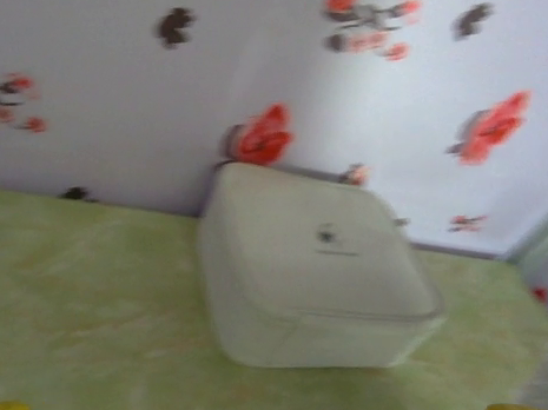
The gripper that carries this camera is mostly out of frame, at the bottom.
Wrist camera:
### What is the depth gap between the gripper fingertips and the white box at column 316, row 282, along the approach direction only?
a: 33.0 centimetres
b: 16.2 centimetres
a

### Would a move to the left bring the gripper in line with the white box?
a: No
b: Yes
a

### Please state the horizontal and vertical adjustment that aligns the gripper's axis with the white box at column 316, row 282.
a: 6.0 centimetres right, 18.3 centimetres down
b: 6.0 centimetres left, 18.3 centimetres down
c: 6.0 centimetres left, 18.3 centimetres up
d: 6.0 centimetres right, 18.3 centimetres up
a

